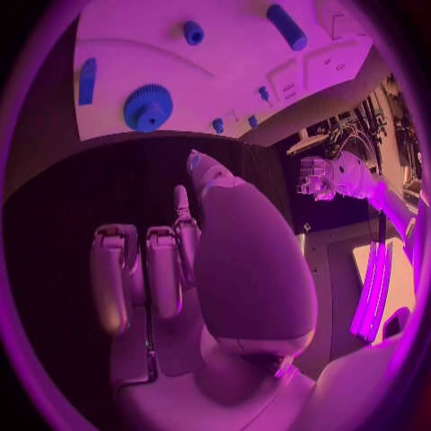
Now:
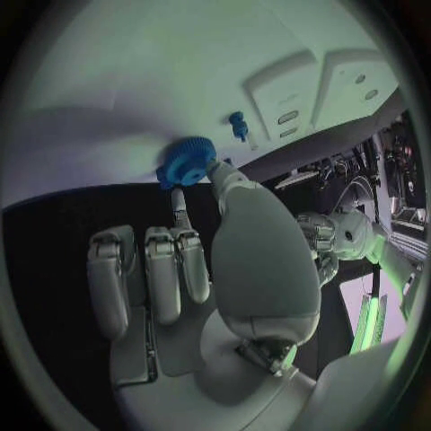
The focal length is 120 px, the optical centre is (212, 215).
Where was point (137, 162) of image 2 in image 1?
[206, 114]
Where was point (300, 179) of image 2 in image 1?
[310, 142]
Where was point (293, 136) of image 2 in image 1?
[294, 98]
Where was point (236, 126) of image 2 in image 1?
[262, 93]
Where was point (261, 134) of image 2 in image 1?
[274, 98]
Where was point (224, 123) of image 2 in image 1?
[255, 92]
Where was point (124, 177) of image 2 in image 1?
[192, 125]
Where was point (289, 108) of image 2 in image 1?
[288, 82]
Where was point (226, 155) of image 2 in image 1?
[252, 113]
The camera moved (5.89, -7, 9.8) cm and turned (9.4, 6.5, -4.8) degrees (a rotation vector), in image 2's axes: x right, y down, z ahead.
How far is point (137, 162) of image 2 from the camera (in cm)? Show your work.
Match in image 1: (206, 114)
Lens distortion: too large to triangulate
Depth by eye ≈ 11.2 cm
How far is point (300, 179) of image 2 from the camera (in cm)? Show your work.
Match in image 1: (310, 142)
Lens distortion: too large to triangulate
Depth by eye ≈ 112.4 cm
